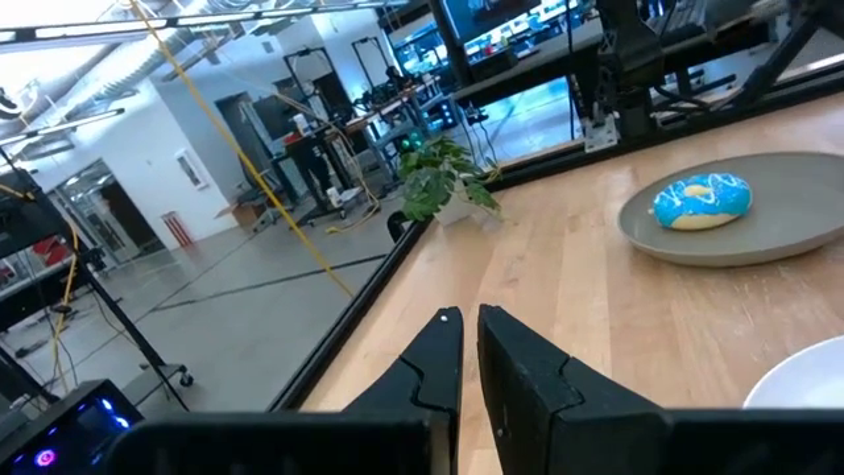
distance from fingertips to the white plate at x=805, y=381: 238 millimeters.
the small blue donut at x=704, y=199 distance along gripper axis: 290 millimeters.
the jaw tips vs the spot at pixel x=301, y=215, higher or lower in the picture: Lower.
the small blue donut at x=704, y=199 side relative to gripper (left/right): Right.
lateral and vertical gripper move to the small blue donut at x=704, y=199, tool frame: 250 millimeters to the right, 43 millimeters down.
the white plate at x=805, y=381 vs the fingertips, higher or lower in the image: Lower.
